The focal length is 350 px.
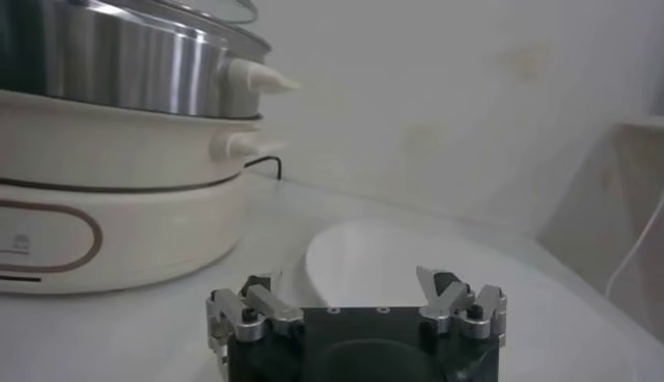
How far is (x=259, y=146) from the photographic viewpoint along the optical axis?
300 millimetres

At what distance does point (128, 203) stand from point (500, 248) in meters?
0.557

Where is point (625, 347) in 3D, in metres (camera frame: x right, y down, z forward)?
(0.256, 0.134, 0.302)

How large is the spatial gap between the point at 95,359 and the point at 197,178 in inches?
5.68

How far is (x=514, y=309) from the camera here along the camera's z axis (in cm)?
37.9

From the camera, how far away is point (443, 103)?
0.656 metres

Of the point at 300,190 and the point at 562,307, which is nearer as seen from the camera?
the point at 562,307

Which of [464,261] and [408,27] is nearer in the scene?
[464,261]

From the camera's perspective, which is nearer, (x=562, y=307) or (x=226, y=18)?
(x=562, y=307)

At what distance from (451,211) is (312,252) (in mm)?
426

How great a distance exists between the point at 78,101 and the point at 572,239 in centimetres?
81.9

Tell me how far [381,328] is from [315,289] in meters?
0.156

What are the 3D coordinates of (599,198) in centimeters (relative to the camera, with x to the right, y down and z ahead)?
(52.0, 0.7, 67.3)

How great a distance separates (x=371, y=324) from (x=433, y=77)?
0.591 m

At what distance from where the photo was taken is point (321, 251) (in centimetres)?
38.3

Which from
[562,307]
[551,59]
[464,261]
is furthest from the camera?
[551,59]

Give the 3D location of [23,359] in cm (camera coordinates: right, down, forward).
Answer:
(-19.3, 10.1, 21.1)

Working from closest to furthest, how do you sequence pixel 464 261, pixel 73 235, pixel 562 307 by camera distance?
1. pixel 73 235
2. pixel 562 307
3. pixel 464 261

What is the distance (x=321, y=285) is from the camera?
1.028 feet

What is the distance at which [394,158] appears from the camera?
0.690 meters

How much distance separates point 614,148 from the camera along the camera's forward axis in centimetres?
64.8

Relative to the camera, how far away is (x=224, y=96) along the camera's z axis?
285mm

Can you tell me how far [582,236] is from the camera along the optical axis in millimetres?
693
